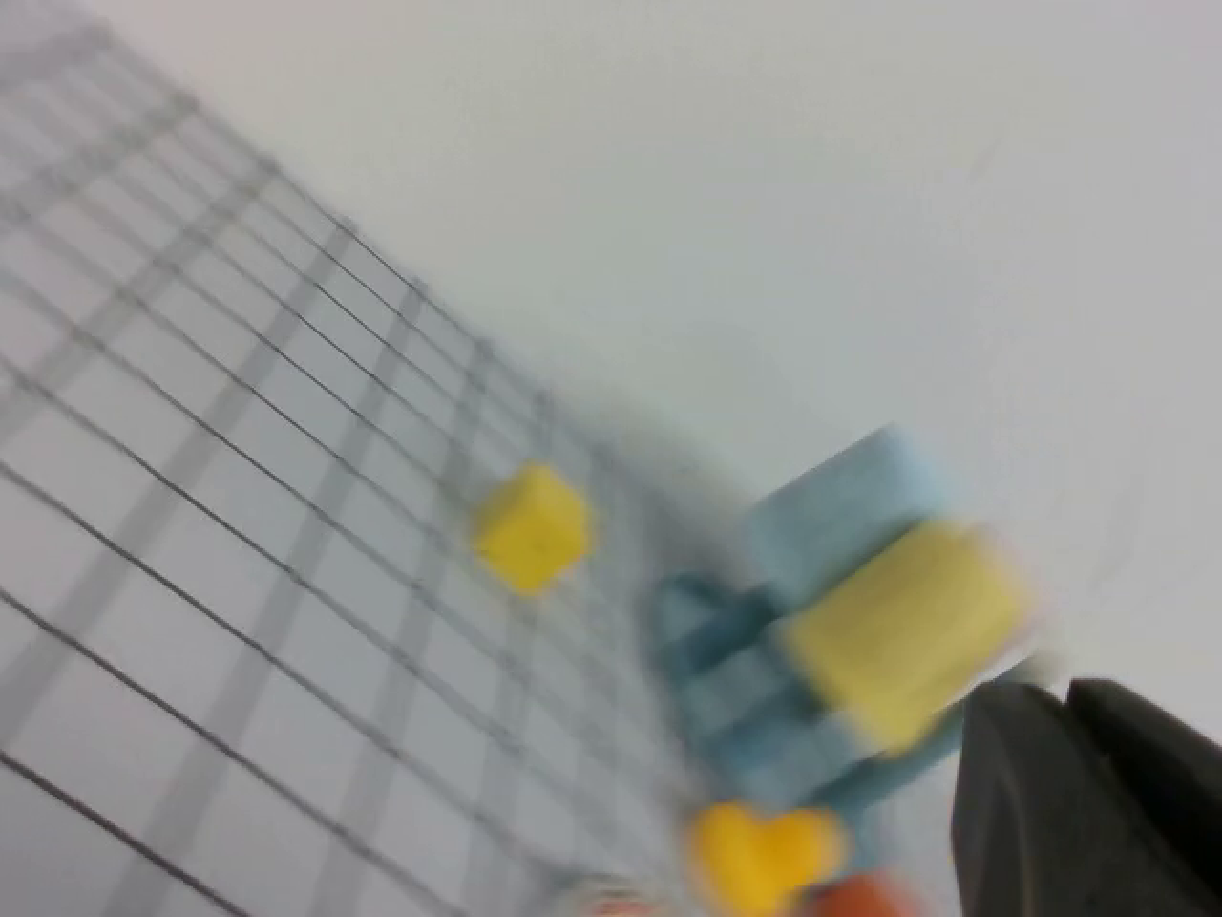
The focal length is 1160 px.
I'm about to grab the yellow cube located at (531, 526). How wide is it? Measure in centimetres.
~4.9cm
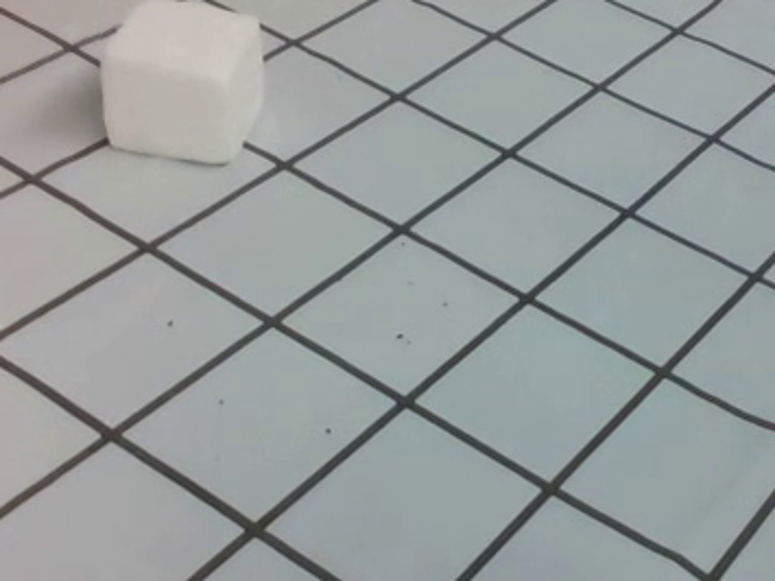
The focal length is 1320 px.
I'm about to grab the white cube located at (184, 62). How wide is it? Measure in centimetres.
~4.4cm
